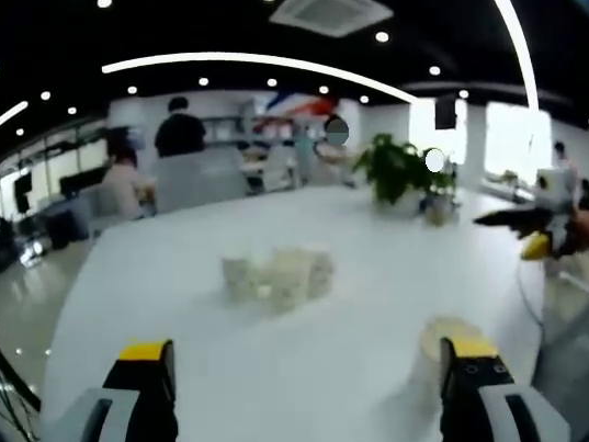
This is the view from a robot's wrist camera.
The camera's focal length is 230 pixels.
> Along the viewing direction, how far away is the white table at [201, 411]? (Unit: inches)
6.8
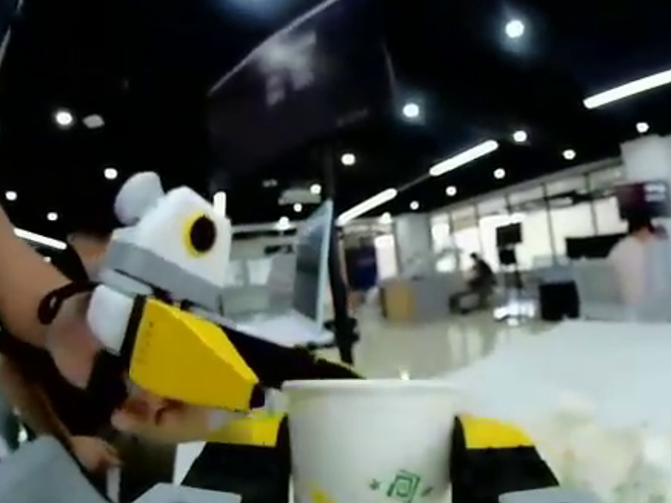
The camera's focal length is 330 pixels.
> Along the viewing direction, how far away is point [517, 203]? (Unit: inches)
205.7
